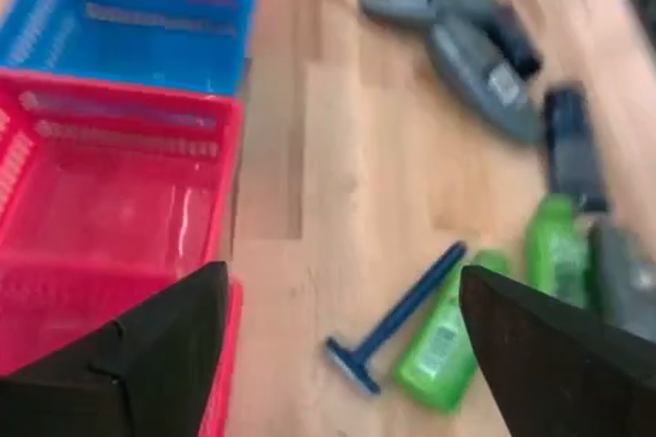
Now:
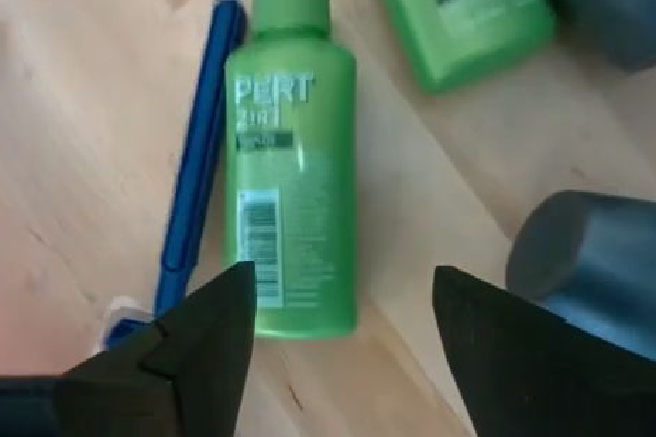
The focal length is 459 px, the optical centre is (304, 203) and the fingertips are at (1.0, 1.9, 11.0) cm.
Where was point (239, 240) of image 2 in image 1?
[431, 338]
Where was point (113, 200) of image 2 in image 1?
[358, 283]
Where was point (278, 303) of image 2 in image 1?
[432, 374]
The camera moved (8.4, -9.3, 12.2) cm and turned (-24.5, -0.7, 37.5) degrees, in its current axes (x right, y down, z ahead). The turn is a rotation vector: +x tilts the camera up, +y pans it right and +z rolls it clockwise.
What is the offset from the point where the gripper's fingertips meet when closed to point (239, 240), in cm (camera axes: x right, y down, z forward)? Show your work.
Match in image 1: (431, 338)
Lens distortion: small
Without the rotation = (431, 338) rotated by (24.5, 0.7, -37.5) degrees = (431, 43)
Parallax in y = 43 - 240 = -197 px
Pixels from centre = 43 - 203 = -160 px
Depth = (focal length * move down - pixels from centre * move ahead) / parallax = (459 * (-9.3) - (-160) * 12.2) / (-197) = (-4268.7 - (-1952)) / (-197) = -2316.7 / (-197) = 11.8 cm
Right of the camera = (x - centre x) * depth / focal length = (239 - 304) * 11.8 / 459 = -1.7 cm
Down from the camera = (y - centre y) * depth / focal length = (240 - 203) * 11.8 / 459 = 1.0 cm
Offset = (right, down, depth) - fingertips = (-1.7, 1.0, 11.8) - (1.0, 1.9, 11.0) = (-2.7, -0.9, 0.8) cm
Between the fingers? maybe
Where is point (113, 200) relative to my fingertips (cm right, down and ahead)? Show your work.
Match in image 1: (358, 283)
Lens distortion: small
Without the rotation = (358, 283) rotated by (24.5, 0.7, -37.5) degrees = (340, 43)
Parallax in x = 340 - 113 = 227 px
Pixels from centre = 340 - 304 = 36 px
Depth = (focal length * move right - pixels from centre * move ahead) / parallax = (459 * 8.4 - 36 * 12.2) / 227 = (3855.6 - 439.2) / 227 = 3416.4 / 227 = 15.1 cm
Right of the camera = (x - centre x) * depth / focal length = (113 - 304) * 15.1 / 459 = -6.3 cm
Down from the camera = (y - centre y) * depth / focal length = (200 - 203) * 15.1 / 459 = -0.1 cm
Offset = (right, down, depth) - fingertips = (-6.3, -0.1, 15.1) - (1.0, 1.9, 11.0) = (-7.3, -2.0, 4.1) cm
Between the fingers? no
